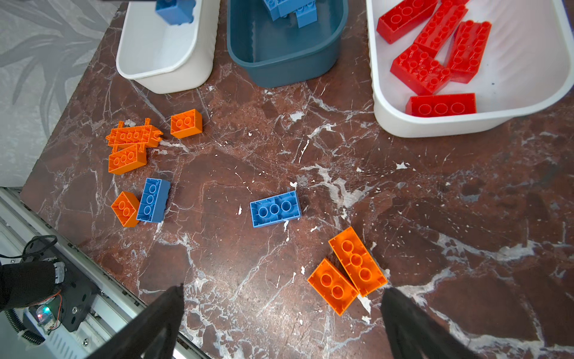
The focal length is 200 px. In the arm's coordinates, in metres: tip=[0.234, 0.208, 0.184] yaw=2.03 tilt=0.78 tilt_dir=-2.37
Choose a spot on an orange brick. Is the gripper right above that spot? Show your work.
Orange brick: pixel (327, 281)
Spot straight below the gripper: (317, 259)
Error right in the picture ≈ 0.013 m
Error up in the picture ≈ -0.020 m
Picture right, in the arm's axes = (cos(yaw), sin(yaw)) = (cos(2.03), sin(2.03)) = (-0.443, 0.896)
Picture up, in the arm's axes = (-sin(yaw), cos(yaw)) = (-0.896, -0.443)
Move = error right * picture right + error up * picture up = 0.013 * (-0.443, 0.896) + (-0.020) * (-0.896, -0.443) = (0.012, 0.021) m
New position = tip + move = (0.234, 0.208) + (0.012, 0.021) = (0.246, 0.229) m
Distance to move = sqrt(0.012^2 + 0.021^2) = 0.024 m
Lined up (within 0.02 m)? 0.024 >= 0.02, so no
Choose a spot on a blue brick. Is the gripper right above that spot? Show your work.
Blue brick: pixel (273, 210)
Spot straight below the gripper: (317, 259)
Error right in the picture ≈ -0.053 m
Error up in the picture ≈ 0.060 m
Picture right, in the arm's axes = (cos(yaw), sin(yaw)) = (cos(2.03), sin(2.03)) = (-0.443, 0.896)
Picture up, in the arm's axes = (-sin(yaw), cos(yaw)) = (-0.896, -0.443)
Move = error right * picture right + error up * picture up = -0.053 * (-0.443, 0.896) + 0.060 * (-0.896, -0.443) = (-0.030, -0.074) m
New position = tip + move = (0.234, 0.208) + (-0.030, -0.074) = (0.204, 0.134) m
Distance to move = sqrt((-0.030)^2 + (-0.074)^2) = 0.080 m
Lined up (within 0.02 m)? 0.080 >= 0.02, so no
